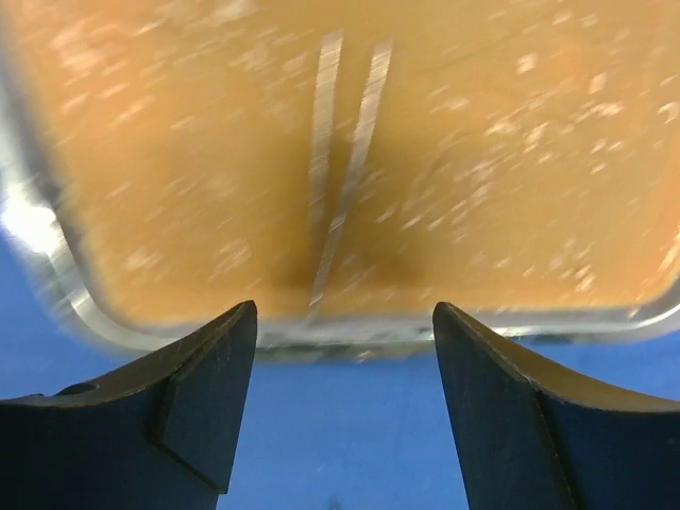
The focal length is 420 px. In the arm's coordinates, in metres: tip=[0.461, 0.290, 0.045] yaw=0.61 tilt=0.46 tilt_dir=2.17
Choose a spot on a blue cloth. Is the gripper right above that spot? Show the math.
Blue cloth: at (343, 436)
Where the gripper would land: (344, 290)
Offset right in the picture ≈ -0.001 m
Offset up in the picture ≈ -0.087 m
Picture right, in the arm's axes = (cos(yaw), sin(yaw)) = (cos(0.61), sin(0.61)) = (0.820, 0.573)
Picture up, in the arm's axes = (-sin(yaw), cos(yaw)) = (-0.573, 0.820)
Move = offset right × picture right + offset up × picture up = -0.001 × (0.820, 0.573) + (-0.087) × (-0.573, 0.820) = (0.049, -0.072) m
Target = tip + move = (0.461, 0.290) + (0.049, -0.072) = (0.510, 0.218) m
Distance to move = √(0.049² + (-0.072)²) = 0.087 m
Lined up (within 0.02 m)? 0.087 ≥ 0.02, so no
